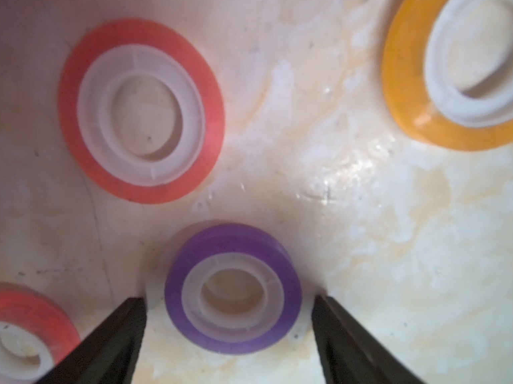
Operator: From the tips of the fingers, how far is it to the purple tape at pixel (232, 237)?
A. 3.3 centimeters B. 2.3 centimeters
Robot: A. 3.3 centimeters
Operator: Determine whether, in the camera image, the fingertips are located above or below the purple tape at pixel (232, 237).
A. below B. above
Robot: A. below
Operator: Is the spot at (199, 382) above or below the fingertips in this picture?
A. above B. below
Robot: B. below
